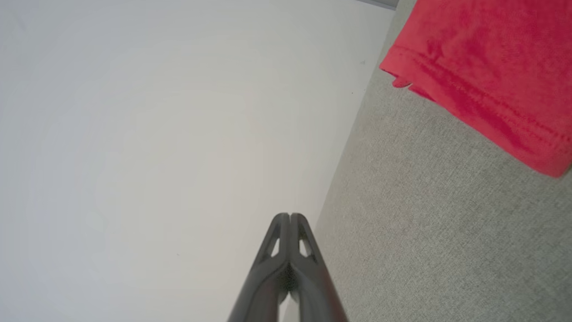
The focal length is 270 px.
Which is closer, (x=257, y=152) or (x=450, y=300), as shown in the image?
(x=450, y=300)

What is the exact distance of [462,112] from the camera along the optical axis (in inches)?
6.03

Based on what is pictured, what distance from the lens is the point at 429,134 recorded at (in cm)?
22.3

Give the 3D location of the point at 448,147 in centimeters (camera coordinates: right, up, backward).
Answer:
(12.0, 1.0, -20.0)

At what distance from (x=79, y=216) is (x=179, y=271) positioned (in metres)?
0.28

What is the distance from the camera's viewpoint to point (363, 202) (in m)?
0.31

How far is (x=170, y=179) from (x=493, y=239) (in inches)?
24.93

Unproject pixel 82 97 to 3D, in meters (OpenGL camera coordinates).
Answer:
(-0.404, 0.127, -0.541)

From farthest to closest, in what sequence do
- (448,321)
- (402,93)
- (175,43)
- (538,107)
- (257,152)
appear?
(257,152), (175,43), (402,93), (448,321), (538,107)

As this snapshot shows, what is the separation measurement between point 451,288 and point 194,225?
2.085ft

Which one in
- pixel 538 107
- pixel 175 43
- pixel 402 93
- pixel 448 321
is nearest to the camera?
pixel 538 107

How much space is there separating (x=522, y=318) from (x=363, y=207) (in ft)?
0.61

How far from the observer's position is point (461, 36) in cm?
16.3

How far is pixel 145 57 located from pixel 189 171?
0.26 meters

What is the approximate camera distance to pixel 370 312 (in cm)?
25.8

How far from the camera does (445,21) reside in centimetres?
17.3

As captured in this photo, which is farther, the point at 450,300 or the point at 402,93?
the point at 402,93

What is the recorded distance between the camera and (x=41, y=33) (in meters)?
0.48

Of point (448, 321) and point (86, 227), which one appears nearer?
point (448, 321)

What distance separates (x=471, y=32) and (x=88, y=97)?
2.078 feet

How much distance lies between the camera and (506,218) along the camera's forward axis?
0.15 meters

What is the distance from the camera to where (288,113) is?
621mm

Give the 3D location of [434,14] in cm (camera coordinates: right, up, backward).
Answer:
(9.8, 9.7, -18.1)
